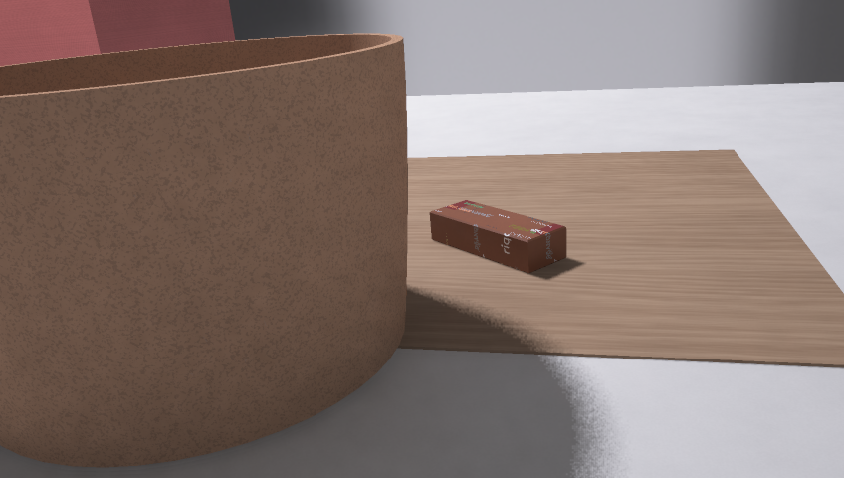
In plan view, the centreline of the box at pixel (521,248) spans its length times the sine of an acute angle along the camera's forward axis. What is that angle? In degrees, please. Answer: Roughly 52 deg
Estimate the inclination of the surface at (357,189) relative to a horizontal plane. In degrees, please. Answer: Roughly 86 deg
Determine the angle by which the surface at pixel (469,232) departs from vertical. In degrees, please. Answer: Roughly 0 deg
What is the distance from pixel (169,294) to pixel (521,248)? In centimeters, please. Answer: Roughly 19.7 cm
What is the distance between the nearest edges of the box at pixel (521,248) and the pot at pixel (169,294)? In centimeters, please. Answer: Roughly 5.6 cm
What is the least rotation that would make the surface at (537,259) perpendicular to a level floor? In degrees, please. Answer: Roughly 0 deg
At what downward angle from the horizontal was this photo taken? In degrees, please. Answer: Roughly 20 deg
